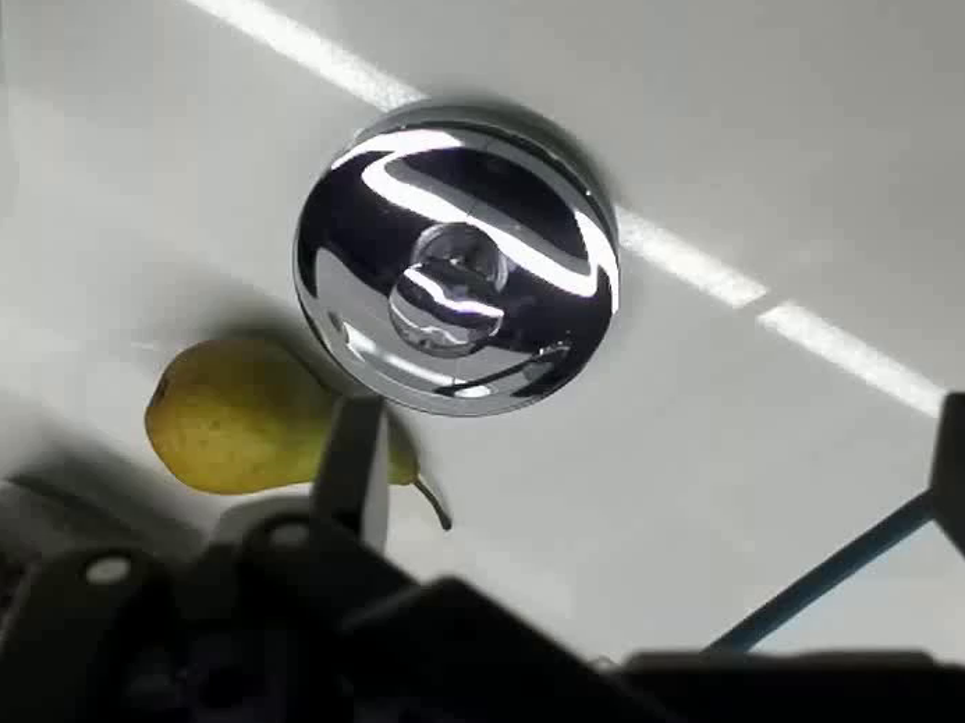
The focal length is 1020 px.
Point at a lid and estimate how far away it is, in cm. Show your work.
Position in the image: (456, 224)
Edges: (297, 259), (616, 259)
Size in pixels = 616 - 297 = 319 px
Actual size ≈ 12.4 cm
Distance from the camera = focal length × actual size / size in pixels = 1020 × 12.4 / 319 = 39.6 cm
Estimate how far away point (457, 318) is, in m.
0.40
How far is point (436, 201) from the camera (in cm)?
38.1
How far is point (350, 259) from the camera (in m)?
0.40
